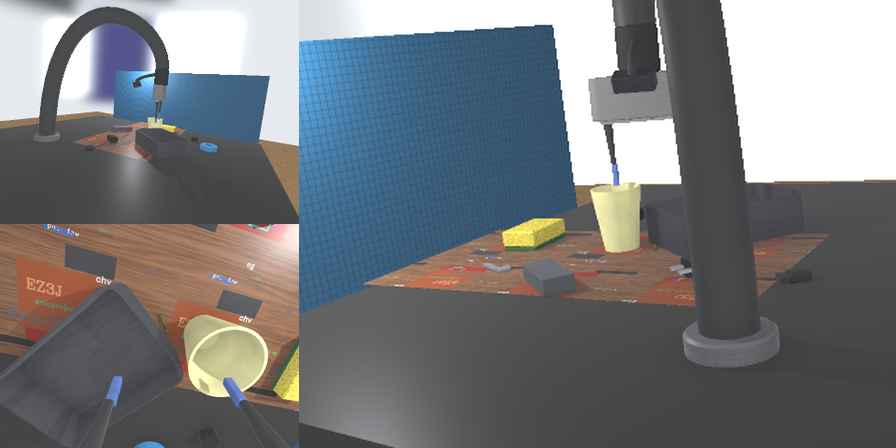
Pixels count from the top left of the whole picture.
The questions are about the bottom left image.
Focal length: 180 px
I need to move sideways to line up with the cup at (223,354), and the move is 0.070 m right.
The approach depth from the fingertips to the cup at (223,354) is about 0.059 m.
